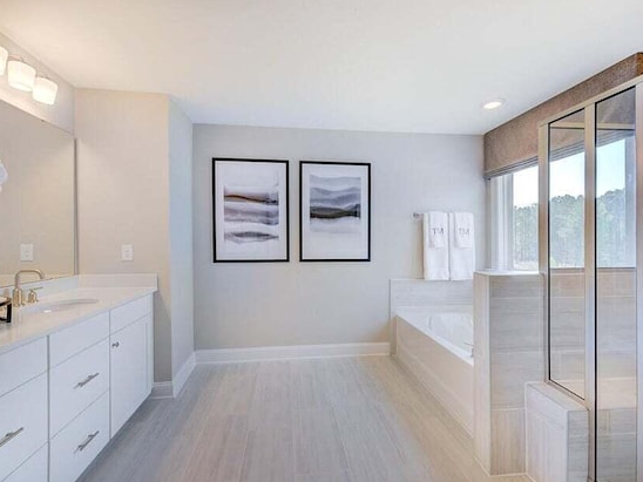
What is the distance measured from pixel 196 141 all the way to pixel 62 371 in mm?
2229

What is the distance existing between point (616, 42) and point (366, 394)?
2.78m

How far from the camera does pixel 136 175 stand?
2.34 m

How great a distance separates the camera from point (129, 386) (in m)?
2.01

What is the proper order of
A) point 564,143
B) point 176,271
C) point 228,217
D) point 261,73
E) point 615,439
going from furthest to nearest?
point 228,217
point 176,271
point 261,73
point 564,143
point 615,439

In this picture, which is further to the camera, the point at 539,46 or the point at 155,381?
the point at 155,381

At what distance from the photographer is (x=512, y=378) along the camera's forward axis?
5.37 ft

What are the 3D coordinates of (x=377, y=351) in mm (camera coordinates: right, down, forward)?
(590, 1169, 3229)

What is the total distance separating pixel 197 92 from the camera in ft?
7.62

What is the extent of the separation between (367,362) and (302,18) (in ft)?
9.32

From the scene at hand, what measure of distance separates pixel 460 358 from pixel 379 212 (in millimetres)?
1645

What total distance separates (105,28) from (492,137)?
3352 mm

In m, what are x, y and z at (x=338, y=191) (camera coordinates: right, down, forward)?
(0.18, -0.51, 3.17)

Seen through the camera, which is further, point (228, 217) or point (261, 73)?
point (228, 217)

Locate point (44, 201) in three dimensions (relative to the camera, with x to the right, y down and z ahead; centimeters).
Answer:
(-187, -27, 205)

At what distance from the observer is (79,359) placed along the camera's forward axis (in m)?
1.54

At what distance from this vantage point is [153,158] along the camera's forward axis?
2.36 m

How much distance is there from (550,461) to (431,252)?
1980 mm

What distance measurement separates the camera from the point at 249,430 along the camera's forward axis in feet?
6.53

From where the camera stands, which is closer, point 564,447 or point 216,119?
point 564,447

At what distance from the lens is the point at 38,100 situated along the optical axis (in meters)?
1.90

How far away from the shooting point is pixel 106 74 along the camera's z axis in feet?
6.82

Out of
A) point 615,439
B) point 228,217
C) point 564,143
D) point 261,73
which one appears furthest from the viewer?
point 228,217
